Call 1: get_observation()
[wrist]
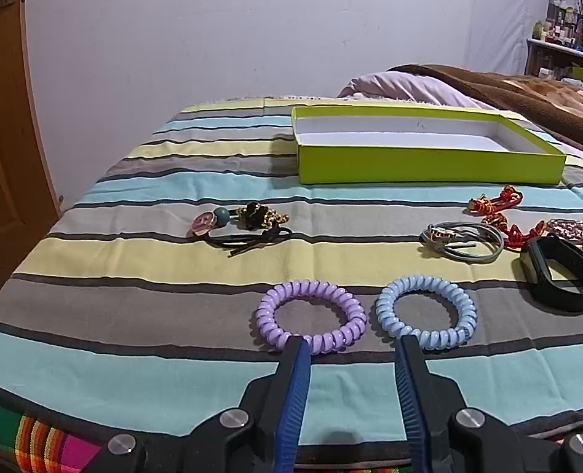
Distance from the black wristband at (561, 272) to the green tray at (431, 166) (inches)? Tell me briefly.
Close to 5.9 inches.
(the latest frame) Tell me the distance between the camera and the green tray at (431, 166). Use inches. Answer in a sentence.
Its depth is about 12.4 inches.
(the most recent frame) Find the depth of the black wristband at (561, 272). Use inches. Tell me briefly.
Close to 8.3 inches.
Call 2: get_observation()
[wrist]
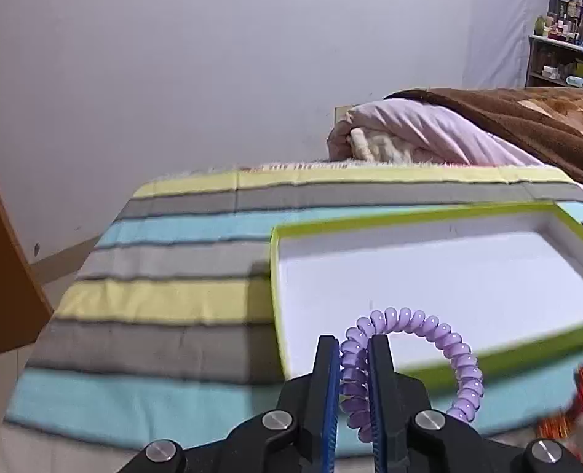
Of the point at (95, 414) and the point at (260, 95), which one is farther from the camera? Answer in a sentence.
The point at (260, 95) is farther.
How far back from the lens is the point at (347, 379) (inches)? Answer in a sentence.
It's about 4.6 inches away.
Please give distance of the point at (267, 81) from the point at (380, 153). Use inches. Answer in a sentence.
The distance is about 29.4 inches.
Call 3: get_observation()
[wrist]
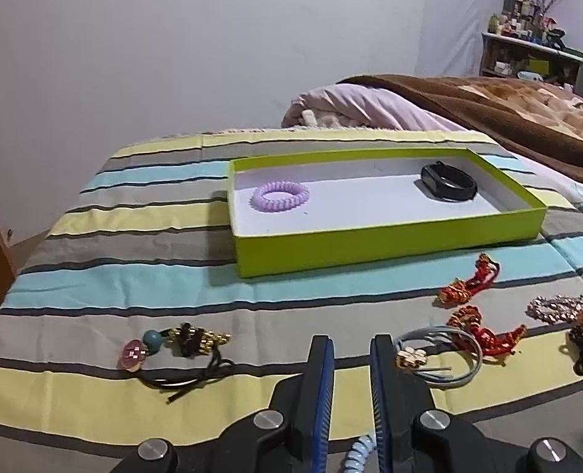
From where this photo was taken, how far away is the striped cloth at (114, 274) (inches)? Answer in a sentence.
Its depth is about 10.9 inches.
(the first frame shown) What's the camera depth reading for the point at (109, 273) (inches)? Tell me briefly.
Roughly 9.0 inches from the viewpoint.
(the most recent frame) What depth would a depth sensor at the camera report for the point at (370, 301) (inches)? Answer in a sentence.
It's about 9.9 inches away.
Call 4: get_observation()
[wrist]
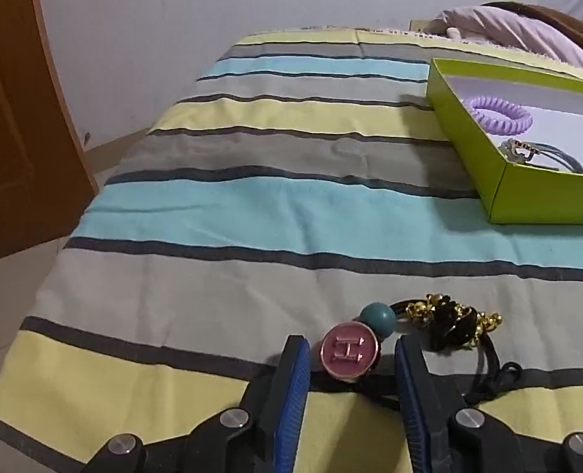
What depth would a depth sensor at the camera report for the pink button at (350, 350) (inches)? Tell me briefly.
Around 4.7 inches.
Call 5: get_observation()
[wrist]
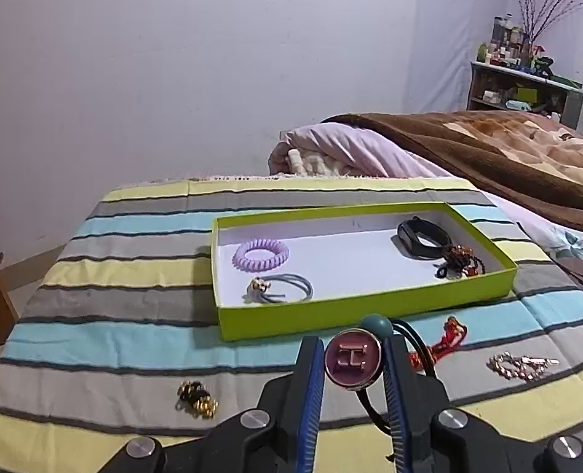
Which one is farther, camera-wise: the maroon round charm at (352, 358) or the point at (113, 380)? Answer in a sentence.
The farther one is the point at (113, 380).
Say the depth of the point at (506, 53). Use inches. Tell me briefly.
Looks like 83.7 inches.
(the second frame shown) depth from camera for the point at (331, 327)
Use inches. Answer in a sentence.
It's about 9.9 inches away.
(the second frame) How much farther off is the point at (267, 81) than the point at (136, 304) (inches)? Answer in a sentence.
It's 39.1 inches deeper.
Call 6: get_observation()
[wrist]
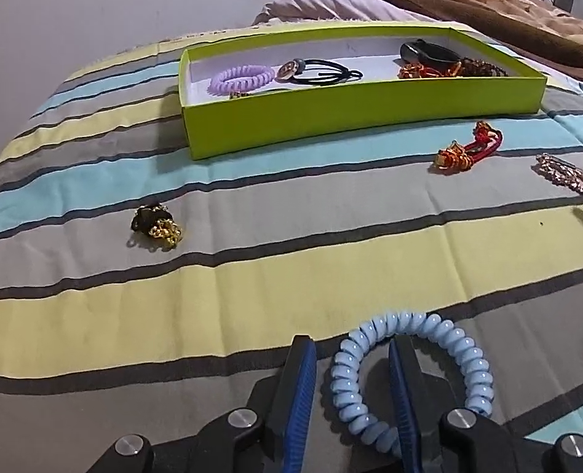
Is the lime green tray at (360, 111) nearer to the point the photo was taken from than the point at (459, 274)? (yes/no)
no
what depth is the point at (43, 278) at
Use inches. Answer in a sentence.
It's 6.4 inches away.
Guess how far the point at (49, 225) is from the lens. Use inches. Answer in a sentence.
The camera is 7.5 inches from the point at (49, 225).
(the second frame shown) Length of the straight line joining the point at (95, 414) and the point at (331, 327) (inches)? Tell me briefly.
Straight line: 6.8 inches.
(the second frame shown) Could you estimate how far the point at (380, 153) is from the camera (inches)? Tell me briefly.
Looks like 27.6 inches.
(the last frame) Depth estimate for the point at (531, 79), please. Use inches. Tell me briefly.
Looks like 9.2 inches.
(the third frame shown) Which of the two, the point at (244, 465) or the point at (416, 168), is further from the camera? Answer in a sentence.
The point at (416, 168) is farther.
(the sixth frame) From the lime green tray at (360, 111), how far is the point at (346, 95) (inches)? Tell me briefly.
Roughly 0.7 inches in a straight line.
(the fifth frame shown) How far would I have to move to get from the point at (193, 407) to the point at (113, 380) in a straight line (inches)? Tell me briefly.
Best guess: 2.7 inches.
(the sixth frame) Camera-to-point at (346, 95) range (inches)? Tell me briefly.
Looks like 8.4 inches.
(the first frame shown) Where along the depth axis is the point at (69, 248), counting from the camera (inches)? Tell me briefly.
Roughly 10.0 inches from the viewpoint.
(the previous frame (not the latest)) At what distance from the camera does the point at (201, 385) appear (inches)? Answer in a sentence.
It's about 9.6 inches away.
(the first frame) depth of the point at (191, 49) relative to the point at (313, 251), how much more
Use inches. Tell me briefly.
Something like 38.7 inches.
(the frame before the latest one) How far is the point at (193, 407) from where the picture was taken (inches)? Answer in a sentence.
Its depth is about 9.2 inches.
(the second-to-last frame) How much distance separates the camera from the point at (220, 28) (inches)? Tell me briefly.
Looks like 48.6 inches.
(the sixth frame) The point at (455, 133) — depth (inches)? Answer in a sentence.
It's about 9.1 inches away.
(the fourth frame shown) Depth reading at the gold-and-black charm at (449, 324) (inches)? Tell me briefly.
Looks like 4.7 inches.
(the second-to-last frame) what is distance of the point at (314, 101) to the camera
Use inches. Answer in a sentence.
The camera is 64.0 inches from the point at (314, 101).
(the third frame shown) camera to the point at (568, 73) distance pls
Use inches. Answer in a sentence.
The depth is 71.6 inches.
